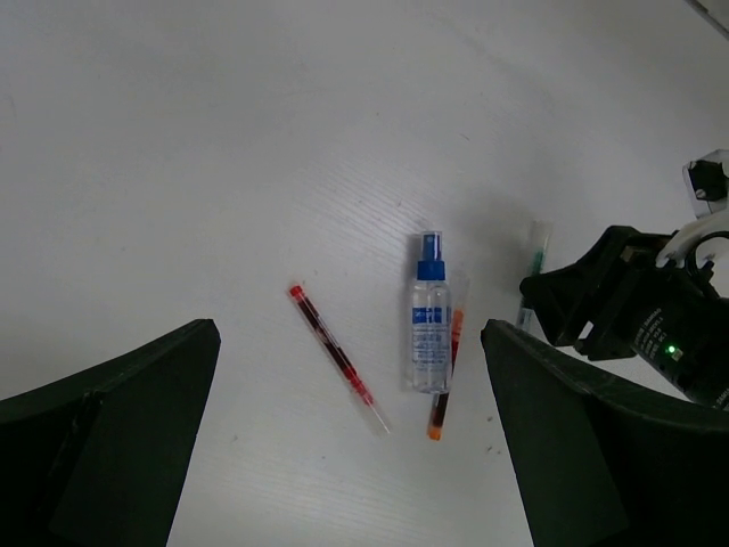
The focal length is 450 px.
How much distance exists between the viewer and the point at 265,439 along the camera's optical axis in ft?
1.11

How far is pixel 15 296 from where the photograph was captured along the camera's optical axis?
28.9 centimetres

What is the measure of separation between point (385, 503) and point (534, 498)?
29.4 centimetres

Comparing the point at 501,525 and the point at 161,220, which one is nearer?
the point at 161,220

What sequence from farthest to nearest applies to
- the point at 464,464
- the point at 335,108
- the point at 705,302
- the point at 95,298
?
the point at 464,464, the point at 335,108, the point at 95,298, the point at 705,302

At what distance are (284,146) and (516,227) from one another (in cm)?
21.8

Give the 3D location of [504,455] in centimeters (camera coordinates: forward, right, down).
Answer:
(40.5, 12.4, 16.0)

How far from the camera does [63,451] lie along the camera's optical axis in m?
0.07

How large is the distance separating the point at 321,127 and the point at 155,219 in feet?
0.47

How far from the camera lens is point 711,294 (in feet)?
0.87

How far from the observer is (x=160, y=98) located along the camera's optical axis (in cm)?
31.6

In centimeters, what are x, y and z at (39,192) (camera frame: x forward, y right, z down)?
(29.3, -21.9, -5.9)

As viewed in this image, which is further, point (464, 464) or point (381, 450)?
point (464, 464)

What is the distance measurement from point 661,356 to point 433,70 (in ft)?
0.93

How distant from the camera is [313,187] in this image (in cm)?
35.1

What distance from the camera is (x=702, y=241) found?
26.4 cm

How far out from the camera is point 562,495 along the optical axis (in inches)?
3.67

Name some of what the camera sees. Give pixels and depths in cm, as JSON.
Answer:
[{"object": "bottle", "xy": [429, 328], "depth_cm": 35.9}]
